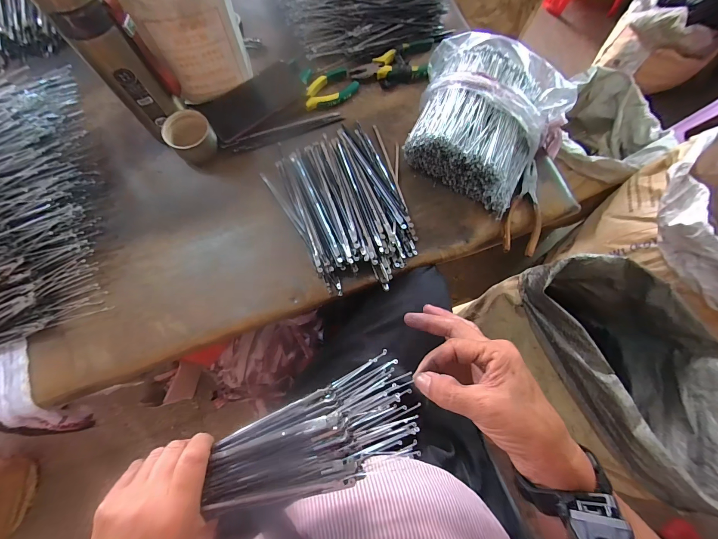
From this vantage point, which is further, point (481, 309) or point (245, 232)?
point (481, 309)

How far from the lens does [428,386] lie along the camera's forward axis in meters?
0.241

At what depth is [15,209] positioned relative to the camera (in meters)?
0.369

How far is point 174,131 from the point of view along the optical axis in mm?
446

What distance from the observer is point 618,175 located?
70.1cm

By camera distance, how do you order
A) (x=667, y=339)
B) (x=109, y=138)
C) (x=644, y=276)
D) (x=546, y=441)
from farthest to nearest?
(x=667, y=339), (x=644, y=276), (x=109, y=138), (x=546, y=441)

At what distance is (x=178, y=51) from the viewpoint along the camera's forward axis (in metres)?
0.401

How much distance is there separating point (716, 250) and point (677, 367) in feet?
0.789

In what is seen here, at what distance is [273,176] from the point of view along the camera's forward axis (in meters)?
0.460

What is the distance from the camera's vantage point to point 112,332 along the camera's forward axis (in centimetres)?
39.6

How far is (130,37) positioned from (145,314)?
329 mm

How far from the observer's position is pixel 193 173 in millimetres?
467

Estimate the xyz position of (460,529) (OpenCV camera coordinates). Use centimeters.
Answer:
(9.9, 25.3, 29.6)

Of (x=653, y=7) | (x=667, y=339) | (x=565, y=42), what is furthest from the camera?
(x=565, y=42)

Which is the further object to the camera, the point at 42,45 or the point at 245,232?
the point at 42,45

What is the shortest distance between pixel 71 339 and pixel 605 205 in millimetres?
1038

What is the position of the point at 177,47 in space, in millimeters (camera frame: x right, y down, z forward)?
(-236, -289, 396)

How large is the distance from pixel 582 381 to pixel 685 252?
0.316m

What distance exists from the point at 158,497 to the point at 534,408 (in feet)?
0.934

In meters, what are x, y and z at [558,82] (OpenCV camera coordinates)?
(0.276, -0.259, 0.421)

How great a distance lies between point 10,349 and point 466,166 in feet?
2.063

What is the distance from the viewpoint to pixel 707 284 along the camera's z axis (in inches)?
20.98
